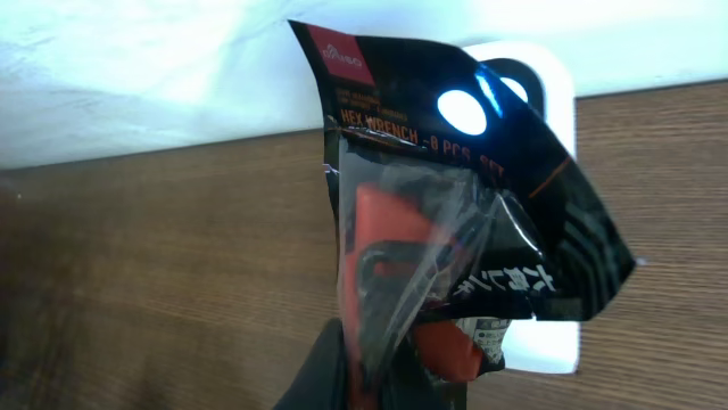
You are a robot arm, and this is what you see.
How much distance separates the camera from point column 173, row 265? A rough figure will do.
31 centimetres

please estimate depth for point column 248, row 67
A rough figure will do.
23 centimetres

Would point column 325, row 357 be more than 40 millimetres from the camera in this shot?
Yep

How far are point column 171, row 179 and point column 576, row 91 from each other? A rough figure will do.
34 centimetres

